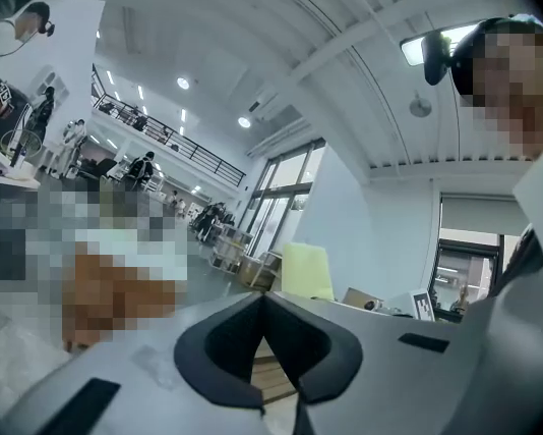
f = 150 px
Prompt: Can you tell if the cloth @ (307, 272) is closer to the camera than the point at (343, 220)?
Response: Yep

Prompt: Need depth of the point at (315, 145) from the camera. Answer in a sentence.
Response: The camera is separated from the point at (315, 145) by 14.5 feet.

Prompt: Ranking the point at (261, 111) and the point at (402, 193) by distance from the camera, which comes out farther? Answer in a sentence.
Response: Of the point at (261, 111) and the point at (402, 193), the camera is farther from the point at (261, 111).

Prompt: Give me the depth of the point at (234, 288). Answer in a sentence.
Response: The photo places the point at (234, 288) at a depth of 7.4 feet.

